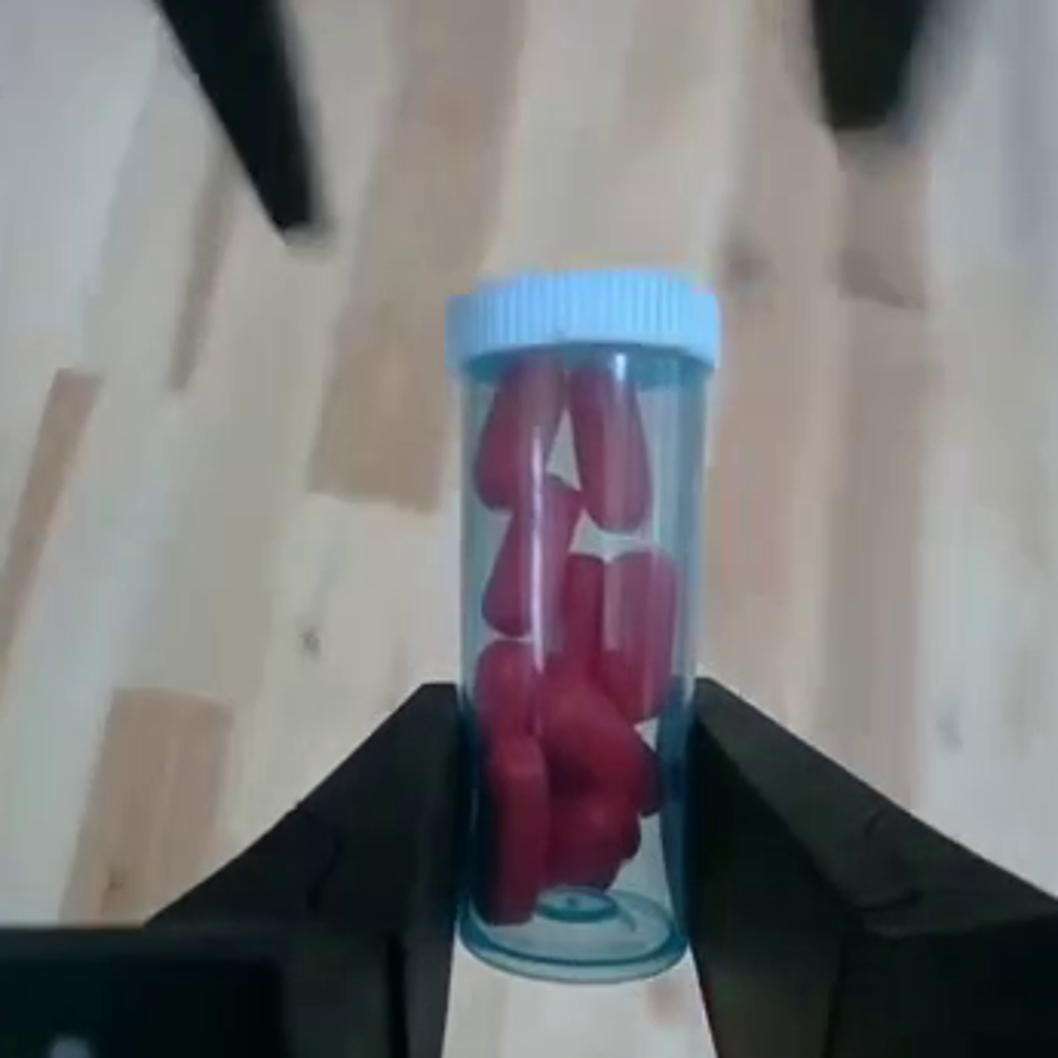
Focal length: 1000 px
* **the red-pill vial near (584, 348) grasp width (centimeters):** 2.2
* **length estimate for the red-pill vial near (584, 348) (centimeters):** 6.6
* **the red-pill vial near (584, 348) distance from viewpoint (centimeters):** 9.4
